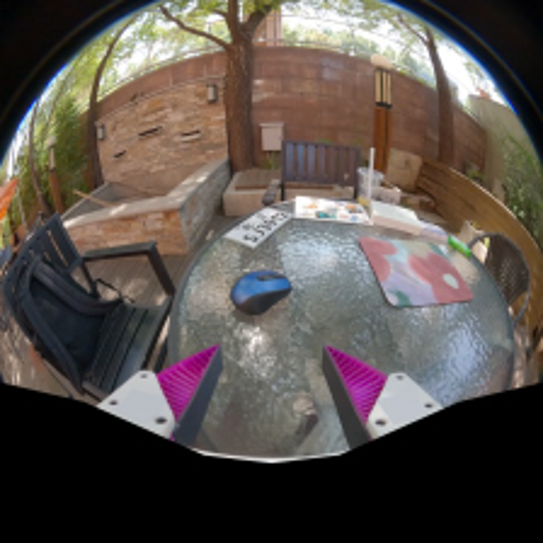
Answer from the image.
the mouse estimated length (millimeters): 78
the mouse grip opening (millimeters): 51
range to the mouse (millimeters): 287
